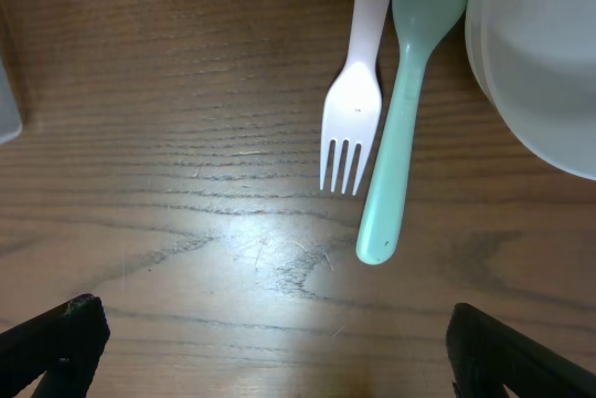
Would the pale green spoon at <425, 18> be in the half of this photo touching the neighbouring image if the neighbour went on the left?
no
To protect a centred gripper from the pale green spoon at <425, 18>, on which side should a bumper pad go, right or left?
right
